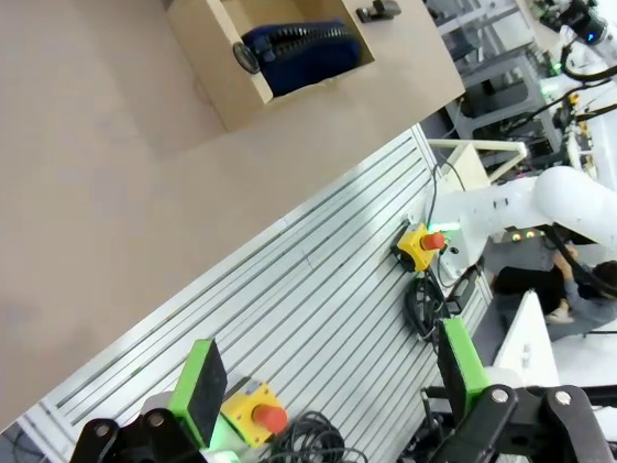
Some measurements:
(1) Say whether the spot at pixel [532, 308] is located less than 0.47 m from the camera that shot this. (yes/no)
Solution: no
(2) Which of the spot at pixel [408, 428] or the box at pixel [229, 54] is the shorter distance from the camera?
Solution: I'd say the box at pixel [229, 54].
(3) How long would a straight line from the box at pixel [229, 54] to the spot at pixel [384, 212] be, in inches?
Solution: 21.1 in
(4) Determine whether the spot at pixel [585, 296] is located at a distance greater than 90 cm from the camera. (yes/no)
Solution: yes
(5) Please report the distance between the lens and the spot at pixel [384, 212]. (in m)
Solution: I'd estimate 0.856 m.
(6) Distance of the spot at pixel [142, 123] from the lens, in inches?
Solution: It's 16.1 in away.
